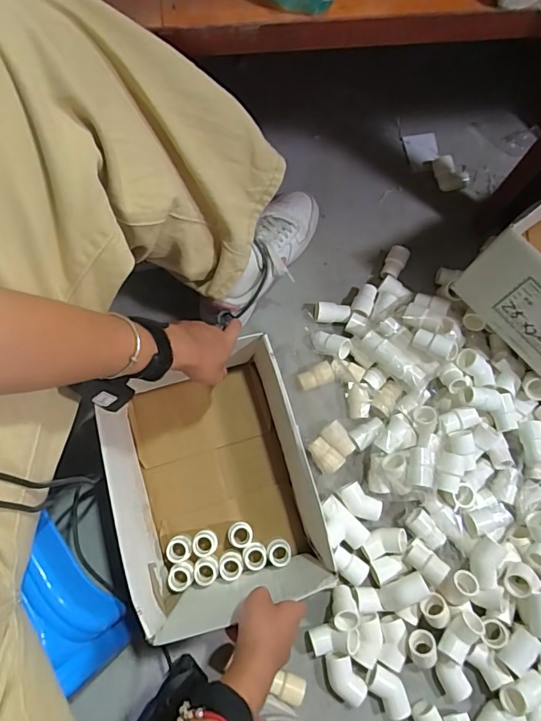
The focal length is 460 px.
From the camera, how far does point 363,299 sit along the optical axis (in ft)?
2.313

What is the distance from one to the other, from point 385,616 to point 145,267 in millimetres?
594

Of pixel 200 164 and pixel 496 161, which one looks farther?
pixel 496 161

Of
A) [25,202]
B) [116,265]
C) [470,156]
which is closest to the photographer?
[25,202]

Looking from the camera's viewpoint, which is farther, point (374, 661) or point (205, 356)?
point (374, 661)

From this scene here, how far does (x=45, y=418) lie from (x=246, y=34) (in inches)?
14.85

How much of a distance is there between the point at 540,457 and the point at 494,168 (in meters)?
0.492

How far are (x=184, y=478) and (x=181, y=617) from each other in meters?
0.173

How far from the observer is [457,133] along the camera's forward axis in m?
0.818

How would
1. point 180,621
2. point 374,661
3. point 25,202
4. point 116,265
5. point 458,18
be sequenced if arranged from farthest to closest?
point 374,661, point 180,621, point 458,18, point 116,265, point 25,202

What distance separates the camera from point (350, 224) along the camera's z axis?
75.9 centimetres

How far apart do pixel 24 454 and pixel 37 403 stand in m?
0.042

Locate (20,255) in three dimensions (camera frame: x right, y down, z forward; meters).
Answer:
(-0.177, -0.074, 0.327)

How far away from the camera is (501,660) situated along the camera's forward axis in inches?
22.44

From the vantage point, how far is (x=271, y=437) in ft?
2.180

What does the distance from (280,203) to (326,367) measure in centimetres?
26.0

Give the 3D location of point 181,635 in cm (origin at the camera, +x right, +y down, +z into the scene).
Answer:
(-9.6, 29.8, 50.2)

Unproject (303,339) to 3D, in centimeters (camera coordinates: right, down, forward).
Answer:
(5.0, -3.1, 70.1)

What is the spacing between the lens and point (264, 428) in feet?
2.189

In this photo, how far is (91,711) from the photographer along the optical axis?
22.42 inches

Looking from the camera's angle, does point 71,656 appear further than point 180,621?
No

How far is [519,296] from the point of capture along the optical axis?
57.3 centimetres

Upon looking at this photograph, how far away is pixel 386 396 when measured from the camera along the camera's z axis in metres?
0.664
